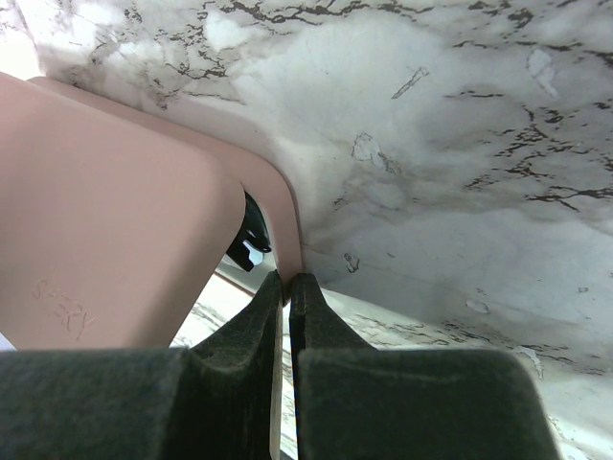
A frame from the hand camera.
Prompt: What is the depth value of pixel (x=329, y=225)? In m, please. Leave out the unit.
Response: 0.123

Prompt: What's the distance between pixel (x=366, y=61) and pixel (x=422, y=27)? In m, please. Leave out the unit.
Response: 0.014

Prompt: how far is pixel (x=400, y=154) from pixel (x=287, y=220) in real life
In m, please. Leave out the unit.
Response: 0.048

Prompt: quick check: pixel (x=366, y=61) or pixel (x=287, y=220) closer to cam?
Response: pixel (x=366, y=61)

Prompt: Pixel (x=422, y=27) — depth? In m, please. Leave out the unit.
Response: 0.068

